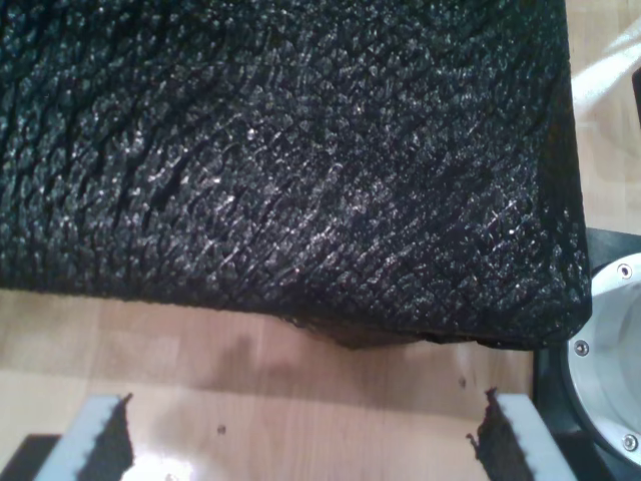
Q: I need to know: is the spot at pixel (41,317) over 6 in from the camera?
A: yes
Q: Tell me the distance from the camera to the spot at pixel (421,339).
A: 10.7 in
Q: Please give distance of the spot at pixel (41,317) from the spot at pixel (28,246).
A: 3.8 in
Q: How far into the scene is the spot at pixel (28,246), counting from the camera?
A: 9.0 in
